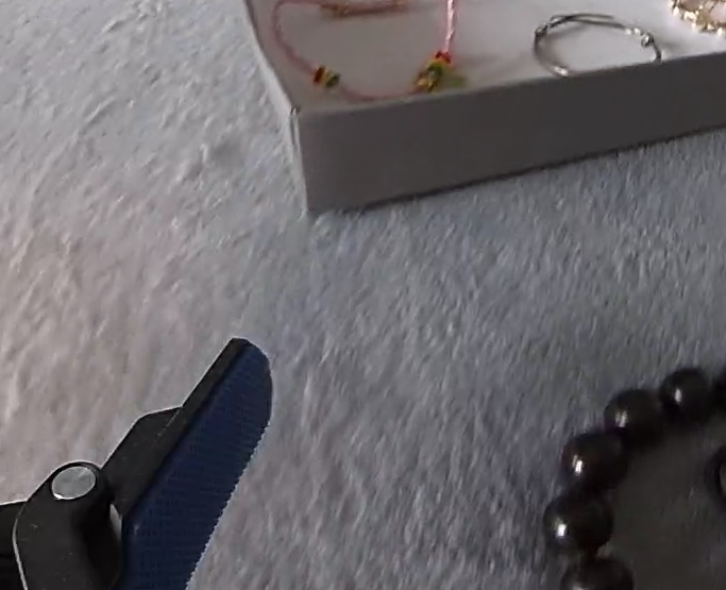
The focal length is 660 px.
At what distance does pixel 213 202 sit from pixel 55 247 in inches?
1.99

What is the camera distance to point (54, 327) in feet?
0.535

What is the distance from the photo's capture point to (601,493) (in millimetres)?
129

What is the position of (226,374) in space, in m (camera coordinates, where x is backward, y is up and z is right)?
(-0.107, -0.014, -0.023)

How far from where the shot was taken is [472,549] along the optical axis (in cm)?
12.8

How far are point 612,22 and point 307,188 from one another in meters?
0.158

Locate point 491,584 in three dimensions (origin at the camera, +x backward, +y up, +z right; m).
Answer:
(-0.123, -0.060, 0.023)

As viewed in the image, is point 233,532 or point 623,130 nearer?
point 233,532

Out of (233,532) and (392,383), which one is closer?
(233,532)

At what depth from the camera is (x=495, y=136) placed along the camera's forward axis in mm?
173

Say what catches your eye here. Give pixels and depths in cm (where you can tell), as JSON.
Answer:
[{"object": "silver ring bangle", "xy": [598, 45]}, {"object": "pink cord bracelet", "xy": [370, 34]}, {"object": "black bead bracelet", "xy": [620, 571]}, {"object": "grey tray", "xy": [598, 130], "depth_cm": 18.2}]

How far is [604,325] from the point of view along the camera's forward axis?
15.8cm

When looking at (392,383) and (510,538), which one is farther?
(392,383)

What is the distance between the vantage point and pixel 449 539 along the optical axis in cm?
13.0

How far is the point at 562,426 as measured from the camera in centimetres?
14.3

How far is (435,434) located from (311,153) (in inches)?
2.89

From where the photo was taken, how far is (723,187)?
0.605ft

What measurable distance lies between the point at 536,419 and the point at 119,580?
0.333ft
